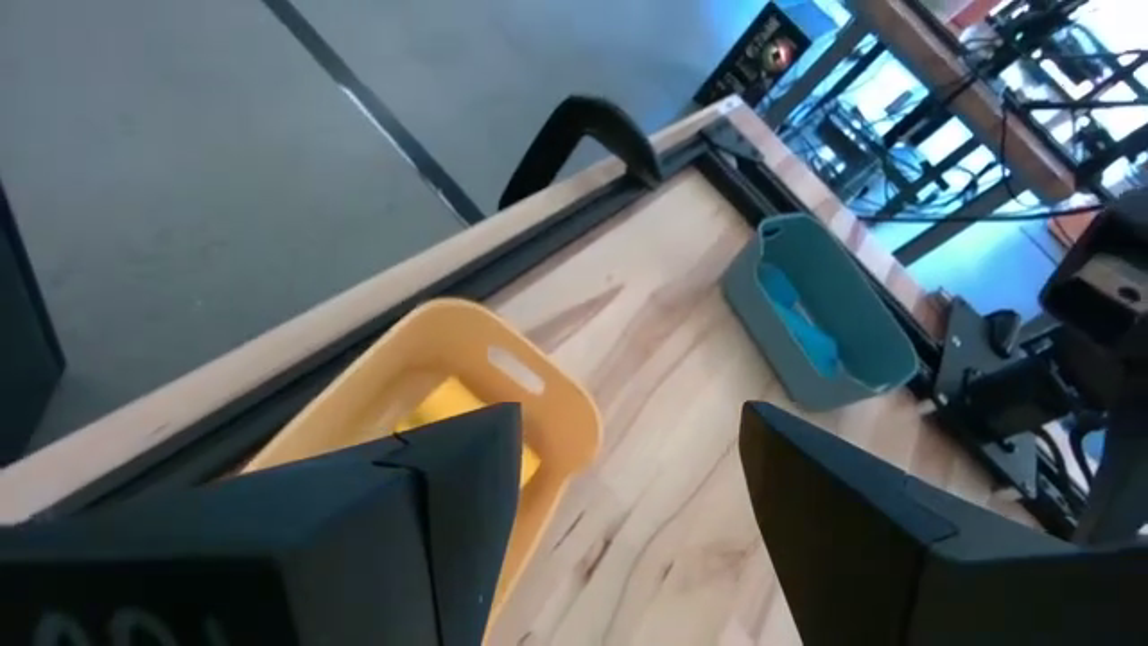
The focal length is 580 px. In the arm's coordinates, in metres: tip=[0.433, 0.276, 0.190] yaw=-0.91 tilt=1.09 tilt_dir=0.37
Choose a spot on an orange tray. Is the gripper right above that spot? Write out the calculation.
Orange tray: pixel (537, 388)
Spot straight below the gripper: (387, 620)
Error right in the picture ≈ 0.042 m
Error up in the picture ≈ 0.100 m
Picture right, in the arm's axes = (cos(yaw), sin(yaw)) = (cos(-0.91), sin(-0.91)) = (0.614, -0.790)
Picture up, in the arm's axes = (-sin(yaw), cos(yaw)) = (0.790, 0.614)
Move = error right × picture right + error up × picture up = 0.042 × (0.614, -0.790) + 0.100 × (0.790, 0.614) = (0.105, 0.028) m
Target = tip + move = (0.433, 0.276) + (0.105, 0.028) = (0.538, 0.304) m
Length of the move = √(0.105² + 0.028²) = 0.109 m
Lined up (within 0.02 m)? 0.109 ≥ 0.02, so no
